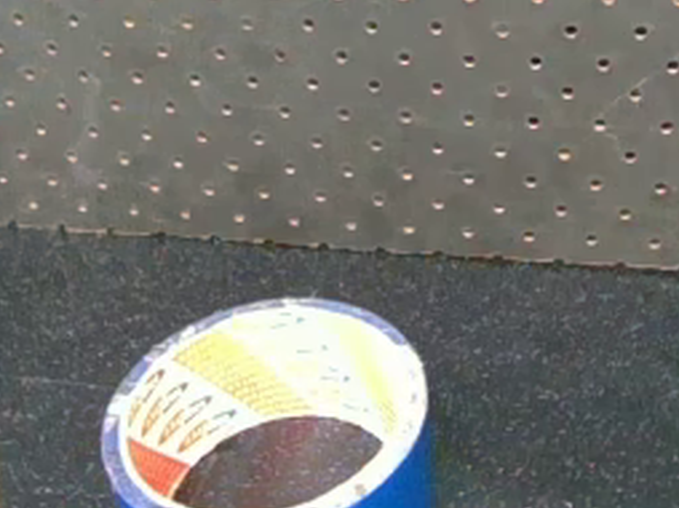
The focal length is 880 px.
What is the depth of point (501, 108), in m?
0.35
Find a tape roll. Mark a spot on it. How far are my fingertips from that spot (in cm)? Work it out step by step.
Where the fingertips would meet: at (401, 430), depth ≈ 9.9 cm
Tape roll: at (263, 431), depth ≈ 30.3 cm
Forward = object depth − fingertip depth = 30.3 − 9.9 = 20.4 cm
Right of the fingertips ≈ -4.7 cm
Down from the fingertips ≈ 6.3 cm
Distance = √(forward² + right² + down²) = √(20.4² + (-4.7)² + 6.3²) = 21.9 cm
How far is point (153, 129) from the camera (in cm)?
38.4
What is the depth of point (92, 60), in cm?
37.5
